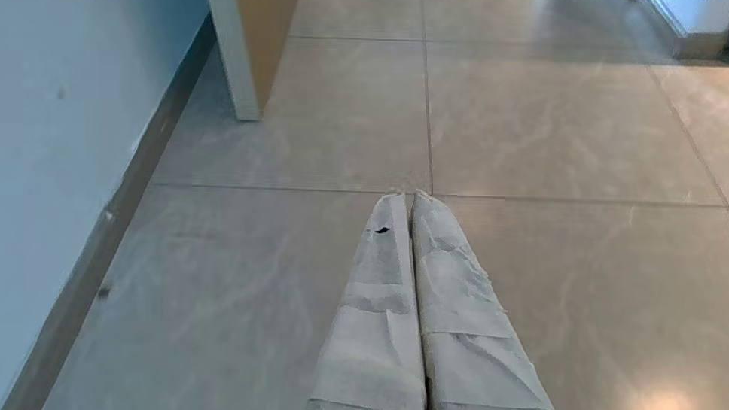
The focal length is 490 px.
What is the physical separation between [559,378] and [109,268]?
0.812 metres

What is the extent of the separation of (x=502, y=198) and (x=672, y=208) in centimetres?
35.2

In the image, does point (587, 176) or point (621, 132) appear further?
point (621, 132)

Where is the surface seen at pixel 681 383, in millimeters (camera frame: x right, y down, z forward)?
(502, 284, 760)

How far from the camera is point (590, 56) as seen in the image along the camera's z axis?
1.413 metres

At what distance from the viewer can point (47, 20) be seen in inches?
29.45

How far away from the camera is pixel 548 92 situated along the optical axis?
4.240 feet

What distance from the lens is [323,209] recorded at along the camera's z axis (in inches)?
39.60

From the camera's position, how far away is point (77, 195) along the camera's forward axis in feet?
2.723

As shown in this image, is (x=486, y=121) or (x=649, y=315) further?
(x=486, y=121)

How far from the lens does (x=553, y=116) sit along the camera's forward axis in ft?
4.014

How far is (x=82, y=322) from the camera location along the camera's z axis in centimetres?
81.7

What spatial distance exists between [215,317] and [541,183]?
72.0 cm

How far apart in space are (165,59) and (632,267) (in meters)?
1.102

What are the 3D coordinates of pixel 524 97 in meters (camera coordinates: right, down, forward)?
(0.410, -0.275, 1.276)

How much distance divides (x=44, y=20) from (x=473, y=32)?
1128 millimetres

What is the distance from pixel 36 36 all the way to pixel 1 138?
0.171 metres

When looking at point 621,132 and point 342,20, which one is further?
point 342,20

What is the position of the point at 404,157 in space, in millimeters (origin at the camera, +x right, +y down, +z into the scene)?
(87, -105, 1116)

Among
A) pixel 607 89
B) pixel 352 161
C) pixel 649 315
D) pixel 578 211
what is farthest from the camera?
pixel 607 89

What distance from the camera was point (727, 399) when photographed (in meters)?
0.744

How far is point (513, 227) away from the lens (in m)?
0.979

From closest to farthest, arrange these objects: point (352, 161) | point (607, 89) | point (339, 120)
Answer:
point (352, 161) → point (339, 120) → point (607, 89)
